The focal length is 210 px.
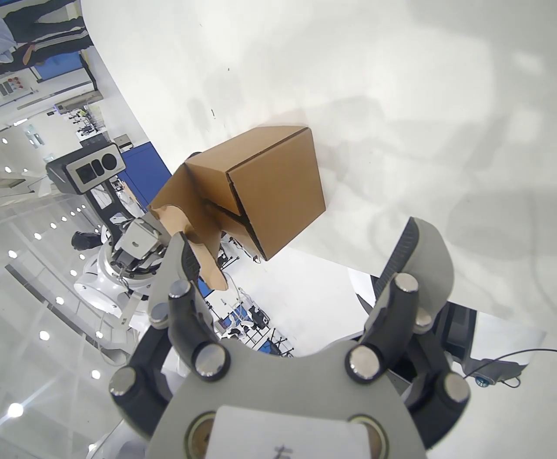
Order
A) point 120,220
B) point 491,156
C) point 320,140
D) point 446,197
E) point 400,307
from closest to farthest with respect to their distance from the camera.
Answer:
point 400,307 < point 491,156 < point 446,197 < point 320,140 < point 120,220

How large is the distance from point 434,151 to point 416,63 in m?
0.045

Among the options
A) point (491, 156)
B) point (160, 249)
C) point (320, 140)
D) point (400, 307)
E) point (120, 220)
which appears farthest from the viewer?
point (120, 220)

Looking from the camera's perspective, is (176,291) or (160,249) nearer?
(176,291)

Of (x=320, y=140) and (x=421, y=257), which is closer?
(x=421, y=257)

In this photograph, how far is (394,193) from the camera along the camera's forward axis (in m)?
0.145

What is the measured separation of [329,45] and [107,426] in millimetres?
5485

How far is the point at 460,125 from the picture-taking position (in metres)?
0.099

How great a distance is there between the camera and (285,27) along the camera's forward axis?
13.1 cm

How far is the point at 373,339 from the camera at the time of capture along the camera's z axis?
0.065 metres

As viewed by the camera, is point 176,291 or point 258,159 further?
point 258,159

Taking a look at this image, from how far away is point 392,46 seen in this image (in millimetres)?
99

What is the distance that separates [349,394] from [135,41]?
1.597 feet

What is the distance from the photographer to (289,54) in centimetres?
14.1

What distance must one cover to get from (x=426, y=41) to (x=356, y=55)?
3.6cm

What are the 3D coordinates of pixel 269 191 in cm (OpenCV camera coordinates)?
(-1.1, -2.2, 15.3)

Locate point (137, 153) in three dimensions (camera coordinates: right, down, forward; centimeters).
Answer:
(-78.2, -36.2, 105.7)

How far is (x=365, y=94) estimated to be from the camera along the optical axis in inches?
4.80

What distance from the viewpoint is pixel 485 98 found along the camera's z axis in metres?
0.086

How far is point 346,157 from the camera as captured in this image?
0.156 m

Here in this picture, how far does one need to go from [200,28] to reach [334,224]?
231 mm

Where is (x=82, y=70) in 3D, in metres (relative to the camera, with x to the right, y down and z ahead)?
(-3.986, -2.961, 3.584)

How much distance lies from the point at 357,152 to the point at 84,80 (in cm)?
601.3
